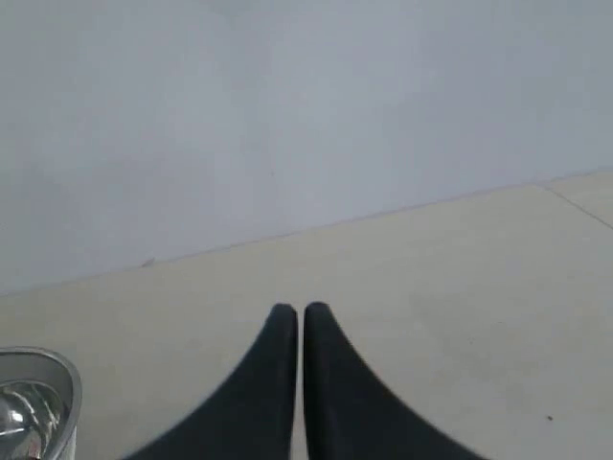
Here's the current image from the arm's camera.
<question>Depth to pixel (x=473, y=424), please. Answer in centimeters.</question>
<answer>roughly 34.8 centimetres</answer>
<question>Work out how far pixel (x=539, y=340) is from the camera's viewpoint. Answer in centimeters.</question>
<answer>roughly 41.2 centimetres</answer>
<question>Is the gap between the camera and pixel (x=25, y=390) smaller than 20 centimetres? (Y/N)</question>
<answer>N</answer>
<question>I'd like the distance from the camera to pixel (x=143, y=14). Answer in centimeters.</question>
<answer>roughly 58.0 centimetres</answer>
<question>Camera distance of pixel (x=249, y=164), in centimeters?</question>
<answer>roughly 66.4 centimetres</answer>
